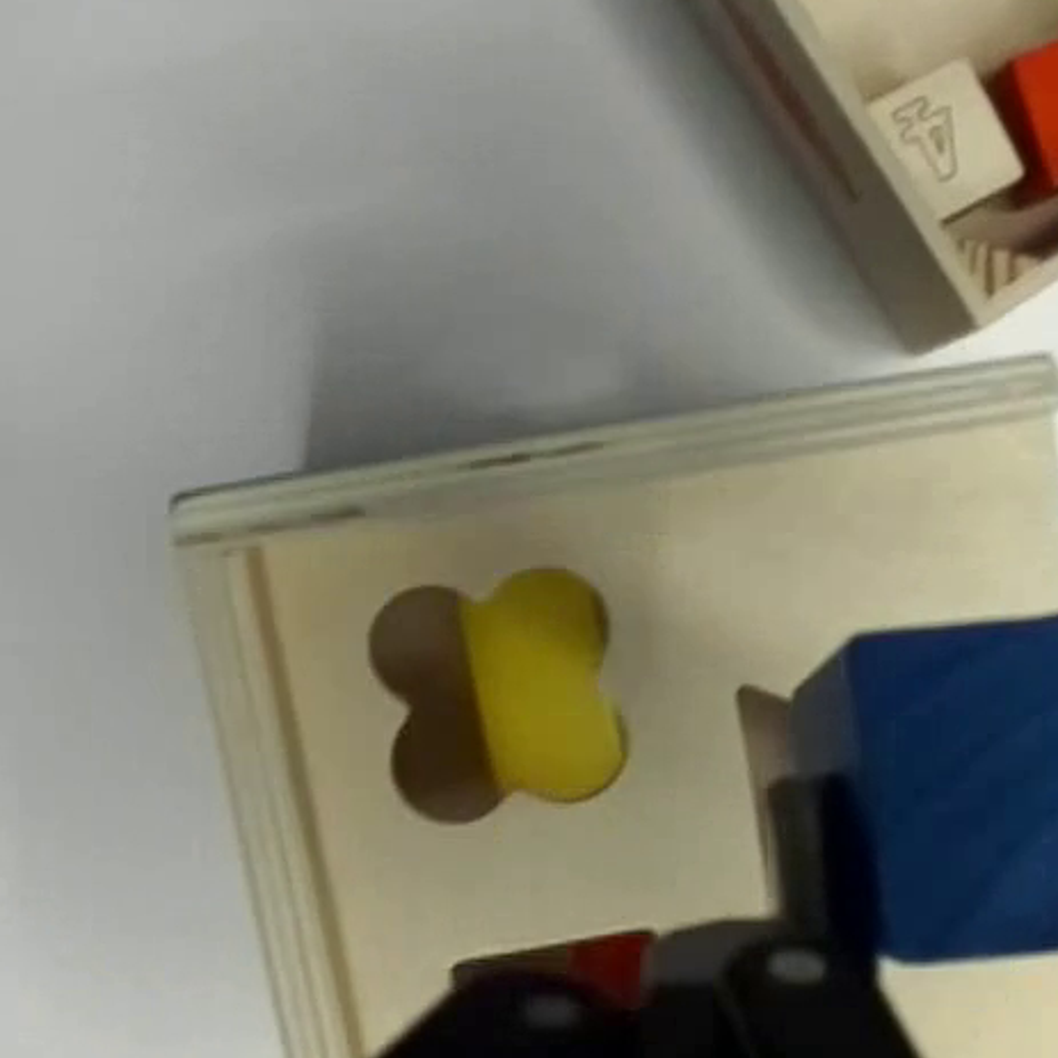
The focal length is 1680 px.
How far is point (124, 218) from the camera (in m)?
0.380
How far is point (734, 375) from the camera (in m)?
0.398
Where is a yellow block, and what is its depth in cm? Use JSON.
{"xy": [540, 624], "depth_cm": 26.6}
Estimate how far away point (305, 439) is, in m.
0.390
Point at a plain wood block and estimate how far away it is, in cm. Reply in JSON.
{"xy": [935, 117], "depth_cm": 36.2}
